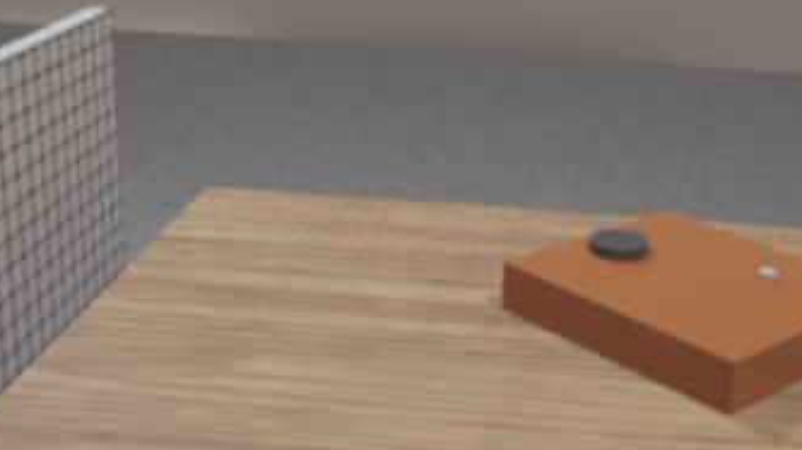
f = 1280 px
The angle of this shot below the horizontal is 20°.
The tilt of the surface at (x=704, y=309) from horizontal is 0°.
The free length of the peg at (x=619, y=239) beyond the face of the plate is 0.9 centimeters.
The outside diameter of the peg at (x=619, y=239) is 4.4 centimeters.
